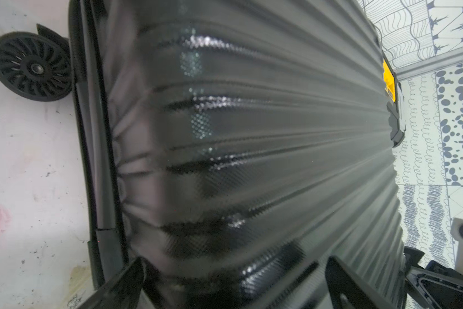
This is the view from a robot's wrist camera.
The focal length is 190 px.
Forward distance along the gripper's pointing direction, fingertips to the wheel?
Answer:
0.129 metres
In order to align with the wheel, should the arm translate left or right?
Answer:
left
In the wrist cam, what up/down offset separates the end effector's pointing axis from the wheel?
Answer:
up: 0.085 metres
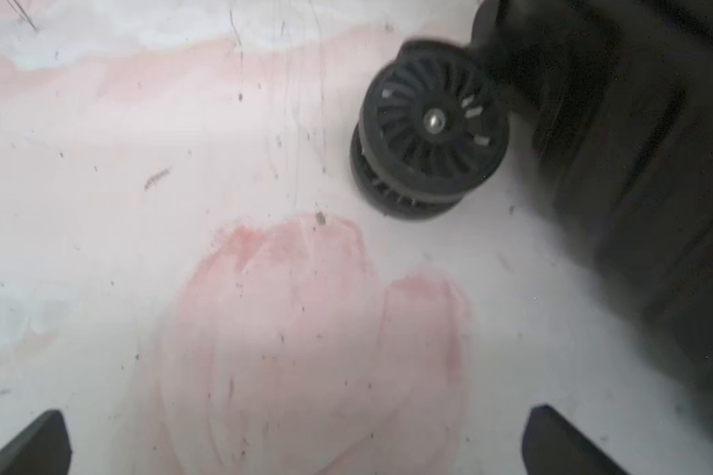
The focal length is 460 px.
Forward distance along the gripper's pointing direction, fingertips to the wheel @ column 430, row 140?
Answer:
0.083 metres
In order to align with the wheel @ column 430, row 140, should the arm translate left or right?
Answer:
right
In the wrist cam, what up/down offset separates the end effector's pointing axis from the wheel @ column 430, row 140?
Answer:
up: 0.028 metres
